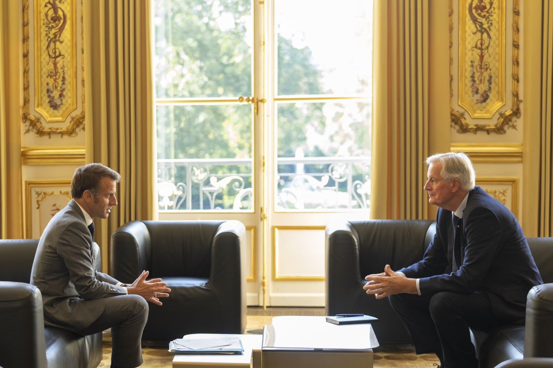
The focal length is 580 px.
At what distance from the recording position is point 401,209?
4266mm

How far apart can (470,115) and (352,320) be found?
7.92 ft

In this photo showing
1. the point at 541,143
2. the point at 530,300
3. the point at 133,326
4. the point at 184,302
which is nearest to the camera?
the point at 530,300

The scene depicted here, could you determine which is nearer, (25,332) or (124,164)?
(25,332)

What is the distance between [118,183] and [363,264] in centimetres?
199

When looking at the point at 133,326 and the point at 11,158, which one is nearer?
the point at 133,326

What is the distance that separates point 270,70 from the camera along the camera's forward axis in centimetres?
459

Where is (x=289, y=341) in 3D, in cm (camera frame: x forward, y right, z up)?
(223, 5, -61)

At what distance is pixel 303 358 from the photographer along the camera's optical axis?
7.02ft

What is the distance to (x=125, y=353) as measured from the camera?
2.59 metres

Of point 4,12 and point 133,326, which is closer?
point 133,326

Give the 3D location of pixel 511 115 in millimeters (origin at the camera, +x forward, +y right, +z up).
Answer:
(4301, 1740, 510)

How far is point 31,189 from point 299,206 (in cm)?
216

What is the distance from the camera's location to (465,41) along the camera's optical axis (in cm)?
432

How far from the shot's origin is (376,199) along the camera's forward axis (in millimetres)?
4273

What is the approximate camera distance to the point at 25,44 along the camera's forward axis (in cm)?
462

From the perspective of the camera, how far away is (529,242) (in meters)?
2.93

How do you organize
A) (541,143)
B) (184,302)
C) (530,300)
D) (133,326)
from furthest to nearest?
(541,143), (184,302), (133,326), (530,300)

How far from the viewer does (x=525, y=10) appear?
4.24 meters

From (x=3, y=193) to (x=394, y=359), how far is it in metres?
3.17

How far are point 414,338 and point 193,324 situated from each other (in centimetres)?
133

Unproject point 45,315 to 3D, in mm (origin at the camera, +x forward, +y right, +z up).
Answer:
(2502, -993, -567)

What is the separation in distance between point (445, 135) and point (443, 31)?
0.76 meters
